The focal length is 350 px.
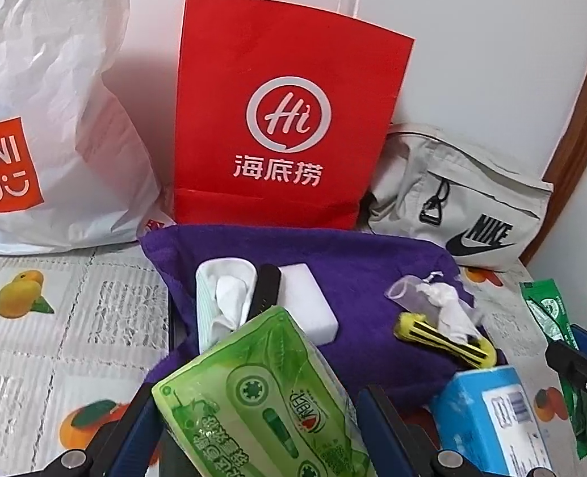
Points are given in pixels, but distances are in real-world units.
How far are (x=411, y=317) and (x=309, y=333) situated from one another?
0.328 feet

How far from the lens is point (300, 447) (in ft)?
0.31

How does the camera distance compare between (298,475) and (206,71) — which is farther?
(206,71)

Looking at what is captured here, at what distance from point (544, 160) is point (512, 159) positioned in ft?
0.64

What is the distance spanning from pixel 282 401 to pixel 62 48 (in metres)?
0.28

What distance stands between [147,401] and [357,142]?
0.34m

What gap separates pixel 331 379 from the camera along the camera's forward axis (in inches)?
4.29

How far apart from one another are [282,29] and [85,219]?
26.4cm

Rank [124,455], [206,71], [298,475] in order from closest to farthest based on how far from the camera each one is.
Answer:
[124,455], [298,475], [206,71]

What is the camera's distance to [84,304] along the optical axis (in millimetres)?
285

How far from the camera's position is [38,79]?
0.20 m

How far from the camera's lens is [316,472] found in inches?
3.63

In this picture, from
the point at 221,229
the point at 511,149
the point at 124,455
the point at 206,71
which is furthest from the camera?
the point at 511,149

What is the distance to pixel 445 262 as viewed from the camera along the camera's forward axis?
0.43 meters

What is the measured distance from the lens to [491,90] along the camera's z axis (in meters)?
0.49

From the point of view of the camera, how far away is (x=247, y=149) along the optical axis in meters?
0.36

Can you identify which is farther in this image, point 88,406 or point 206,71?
point 206,71

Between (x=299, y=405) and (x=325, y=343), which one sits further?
(x=325, y=343)

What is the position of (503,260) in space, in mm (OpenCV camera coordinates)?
(351, 22, 506)

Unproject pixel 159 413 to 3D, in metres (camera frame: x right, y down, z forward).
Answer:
(-0.042, 0.054, 0.094)

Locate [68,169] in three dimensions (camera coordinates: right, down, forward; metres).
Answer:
(-0.186, -0.067, 0.248)

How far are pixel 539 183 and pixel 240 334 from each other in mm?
574

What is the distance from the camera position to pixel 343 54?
0.31 metres
